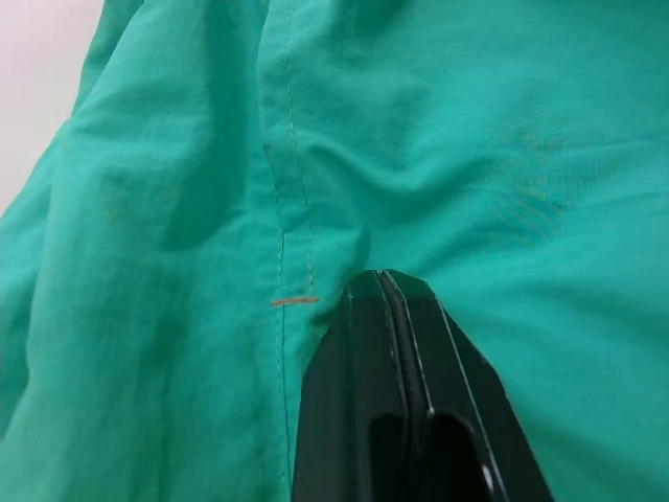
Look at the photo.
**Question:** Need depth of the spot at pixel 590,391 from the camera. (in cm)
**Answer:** 7.8 cm

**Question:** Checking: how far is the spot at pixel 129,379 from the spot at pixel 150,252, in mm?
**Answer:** 25 mm

